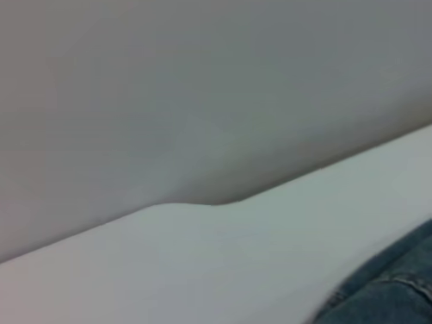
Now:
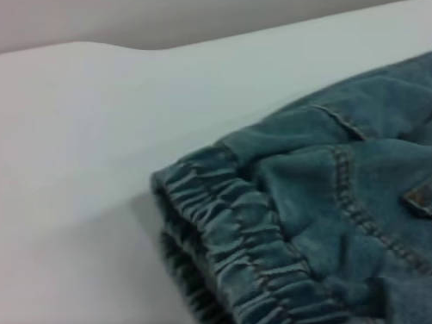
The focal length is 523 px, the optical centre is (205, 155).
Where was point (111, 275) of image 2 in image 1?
out of view
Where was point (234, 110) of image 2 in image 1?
[316, 269]
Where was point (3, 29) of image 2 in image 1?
[90, 209]
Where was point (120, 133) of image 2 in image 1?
[201, 311]
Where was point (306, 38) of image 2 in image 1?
[388, 165]
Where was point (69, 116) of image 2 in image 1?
[152, 296]
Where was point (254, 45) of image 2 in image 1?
[332, 182]
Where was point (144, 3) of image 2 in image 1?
[217, 158]
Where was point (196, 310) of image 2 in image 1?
out of view
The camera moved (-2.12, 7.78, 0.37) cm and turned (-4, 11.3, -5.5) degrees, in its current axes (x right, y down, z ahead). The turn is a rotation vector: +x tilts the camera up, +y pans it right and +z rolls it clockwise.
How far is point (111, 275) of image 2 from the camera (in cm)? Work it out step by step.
Match in image 1: out of view, so can't triangulate
Depth by eye ≈ 24.0 cm
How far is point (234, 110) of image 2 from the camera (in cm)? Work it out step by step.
Match in image 1: (316, 269)
Lens distortion: small
Without the rotation = (316, 269) rotated by (4, -11.3, 5.5) degrees = (201, 234)
Disparity in y = 234 − 110 = 124 px
Pixels from centre = 234 − 155 = 79 px
Depth = (focal length × move down − pixels from centre × move ahead) ÷ disparity = (523 × 7.78 − 79 × 0.37) ÷ 124 = (4068.94 − 29.23) ÷ 124 = 4039.71 ÷ 124 = 32.6 cm
